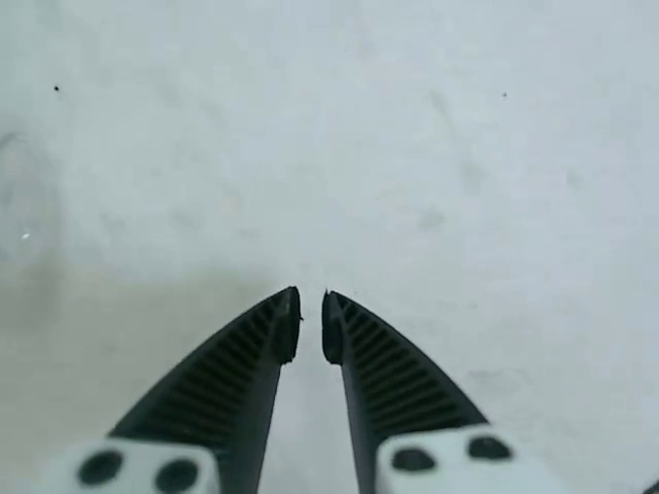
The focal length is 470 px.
### Check: the spot at pixel <447, 190> nearer than 0.09m to camera? (yes/no)
no

### Give me the depth of the spot at pixel <416, 29>.
approximately 0.162m

### What is the direct line distance between the spot at pixel <416, 29> and the spot at pixel <510, 66>?
approximately 0.037m

### Along the viewing direction, how far away is the spot at pixel <89, 425>?
approximately 0.167m

